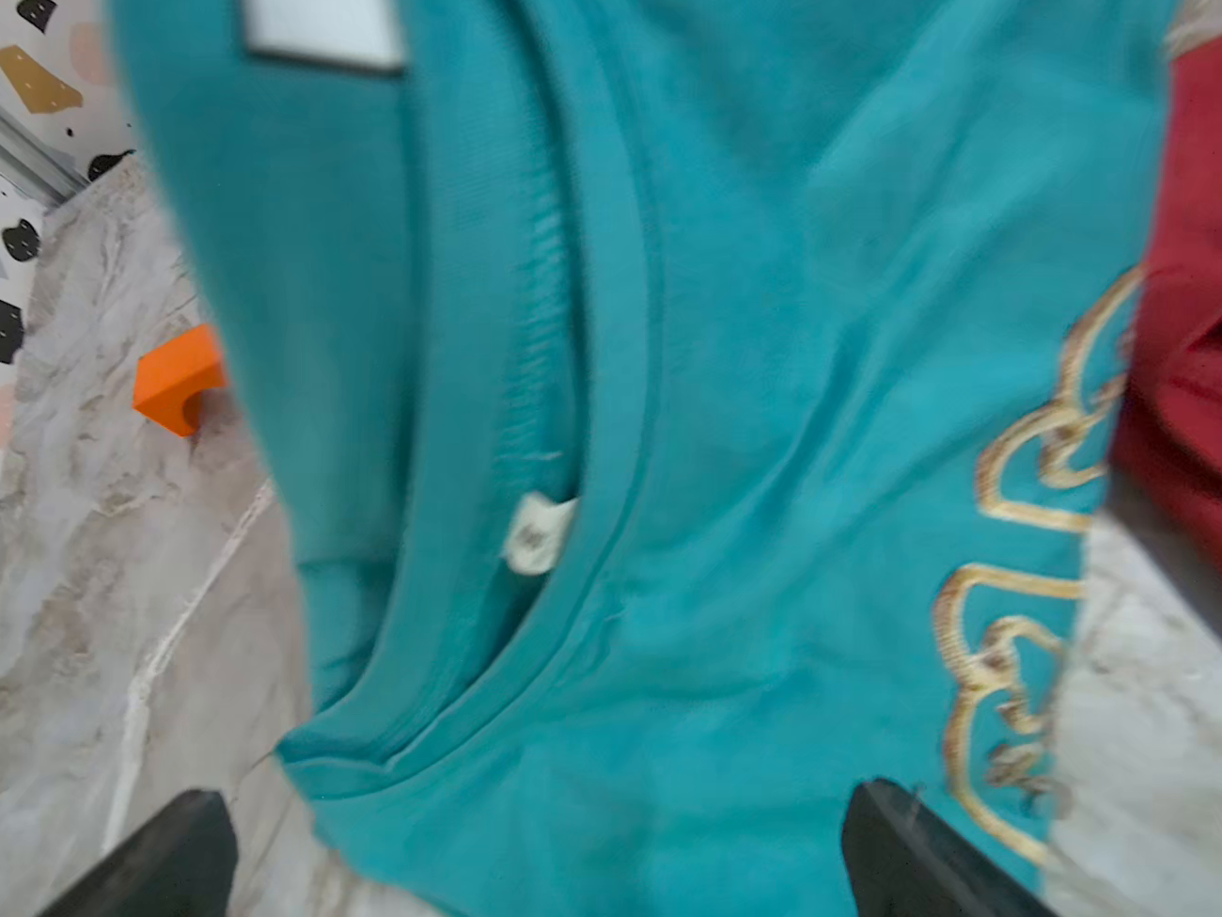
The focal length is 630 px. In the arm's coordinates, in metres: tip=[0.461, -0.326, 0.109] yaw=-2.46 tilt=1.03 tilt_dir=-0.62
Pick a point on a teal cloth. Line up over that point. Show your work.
Teal cloth: pixel (697, 260)
Spot straight below the gripper: (673, 813)
Error right in the picture: about 0.035 m
Error up in the picture: about 0.083 m
Picture right, in the arm's axes = (cos(yaw), sin(yaw)) = (cos(-2.46), sin(-2.46)) = (-0.777, -0.630)
Picture up, in the arm's axes = (-sin(yaw), cos(yaw)) = (0.630, -0.777)
Move = error right * picture right + error up * picture up = 0.035 * (-0.777, -0.630) + 0.083 * (0.630, -0.777) = (0.025, -0.087) m
Target = tip + move = (0.461, -0.326) + (0.025, -0.087) = (0.486, -0.413) m
Length of the move = sqrt(0.025^2 + (-0.087)^2) = 0.091 m
Lined up before the move (within 0.02 m)? 0.091 >= 0.02, so no
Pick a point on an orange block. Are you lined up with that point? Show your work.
Orange block: pixel (184, 367)
Spot straight below the gripper: (673, 813)
Error right in the picture: about -0.199 m
Error up in the picture: about 0.166 m
Picture right, in the arm's axes = (cos(yaw), sin(yaw)) = (cos(-2.46), sin(-2.46)) = (-0.777, -0.630)
Picture up, in the arm's axes = (-sin(yaw), cos(yaw)) = (0.630, -0.777)
Move = error right * picture right + error up * picture up = -0.199 * (-0.777, -0.630) + 0.166 * (0.630, -0.777) = (0.259, -0.004) m
Target = tip + move = (0.461, -0.326) + (0.259, -0.004) = (0.720, -0.330) m
Length of the move = sqrt(0.259^2 + (-0.004)^2) = 0.259 m
Lined up (within 0.02 m)? 0.259 >= 0.02, so no
